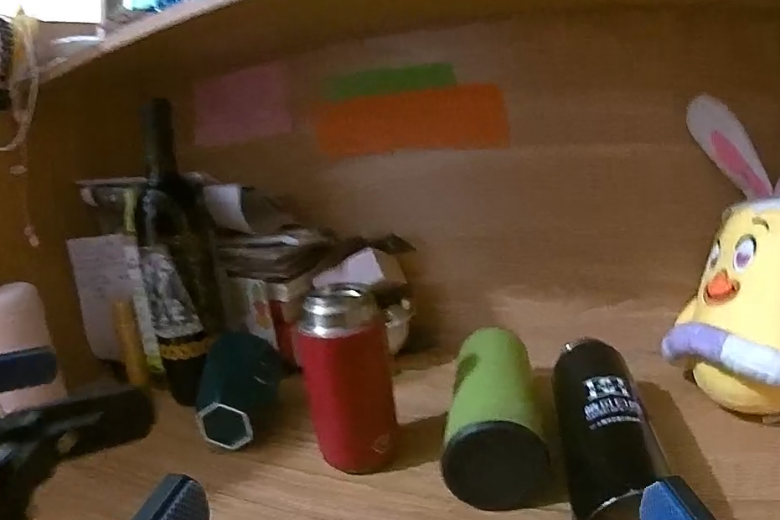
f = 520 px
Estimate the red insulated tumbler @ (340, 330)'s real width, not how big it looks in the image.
60mm
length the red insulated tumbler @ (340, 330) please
133mm
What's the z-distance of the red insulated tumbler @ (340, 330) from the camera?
329mm
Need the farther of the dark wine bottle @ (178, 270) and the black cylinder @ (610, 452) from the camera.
the dark wine bottle
